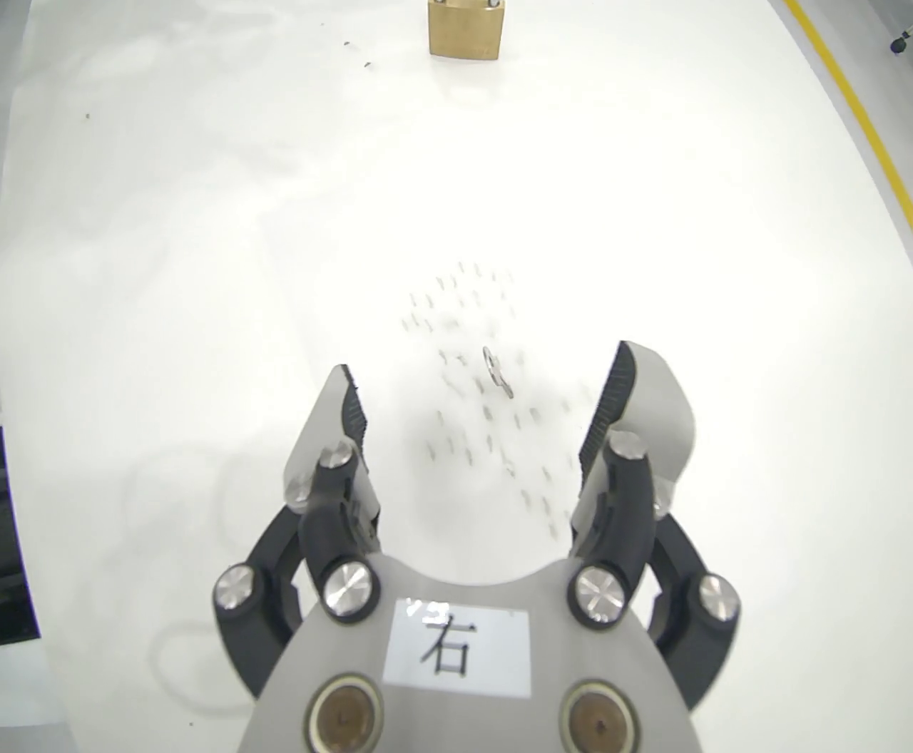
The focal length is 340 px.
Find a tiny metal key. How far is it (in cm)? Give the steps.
Position in the image: (498, 371)
Endpoints: (484, 346), (507, 396)
Span in the image = √((507 − 484)² + (396 − 346)²) = 55 px
True span ≈ 2.9 cm
Distance = focal length × true span ÷ span in the image = 340 × 2.9 ÷ 55 = 17.9 cm
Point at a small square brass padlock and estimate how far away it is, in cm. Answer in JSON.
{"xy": [466, 31], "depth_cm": 19.3}
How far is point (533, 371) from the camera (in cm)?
17.8
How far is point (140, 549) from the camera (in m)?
0.162
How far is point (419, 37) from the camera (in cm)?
21.1
